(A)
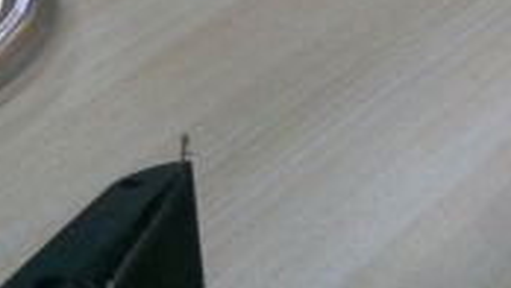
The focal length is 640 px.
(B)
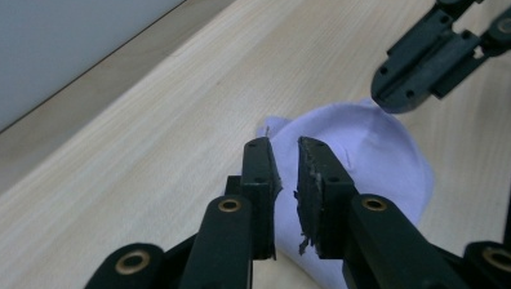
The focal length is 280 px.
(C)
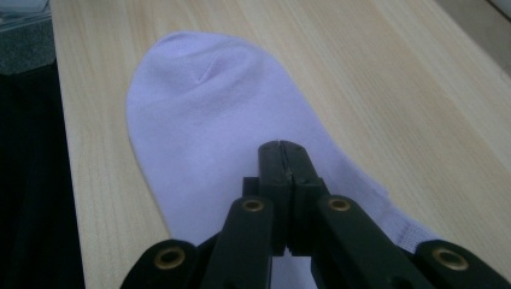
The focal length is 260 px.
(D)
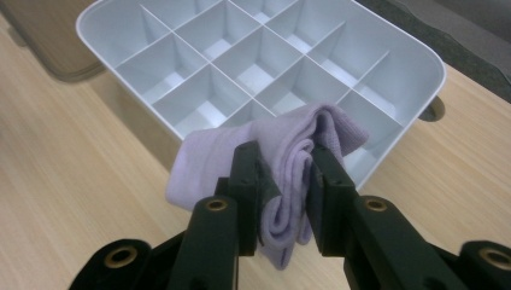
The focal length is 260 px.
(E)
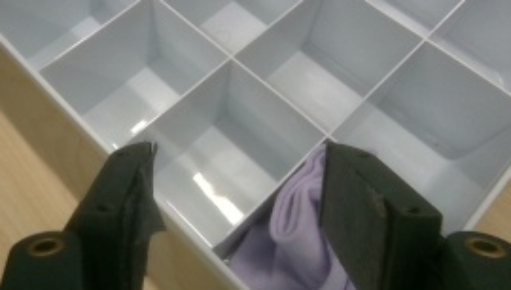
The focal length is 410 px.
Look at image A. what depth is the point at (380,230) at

142 millimetres

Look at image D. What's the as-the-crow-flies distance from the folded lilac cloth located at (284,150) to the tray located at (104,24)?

291 millimetres

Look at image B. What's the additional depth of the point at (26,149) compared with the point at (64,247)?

21 millimetres

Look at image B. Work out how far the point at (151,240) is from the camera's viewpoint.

136 millimetres

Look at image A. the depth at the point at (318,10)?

178 millimetres

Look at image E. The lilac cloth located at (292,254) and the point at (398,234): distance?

98 millimetres

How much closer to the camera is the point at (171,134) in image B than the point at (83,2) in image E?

96 millimetres

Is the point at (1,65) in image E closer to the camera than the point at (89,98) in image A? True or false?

False

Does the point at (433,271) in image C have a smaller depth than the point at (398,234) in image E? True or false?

True

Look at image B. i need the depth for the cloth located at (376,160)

149 millimetres

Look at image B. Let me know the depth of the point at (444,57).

104 millimetres

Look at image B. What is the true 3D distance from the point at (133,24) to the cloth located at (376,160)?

177 millimetres

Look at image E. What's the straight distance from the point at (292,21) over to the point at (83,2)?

138 millimetres

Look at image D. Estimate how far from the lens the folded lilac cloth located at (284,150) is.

86 millimetres

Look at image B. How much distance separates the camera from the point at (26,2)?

125 millimetres

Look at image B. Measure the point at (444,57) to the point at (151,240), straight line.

149 millimetres

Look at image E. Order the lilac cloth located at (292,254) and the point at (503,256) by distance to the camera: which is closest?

The point at (503,256)

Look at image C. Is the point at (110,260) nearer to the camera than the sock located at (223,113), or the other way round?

The point at (110,260)

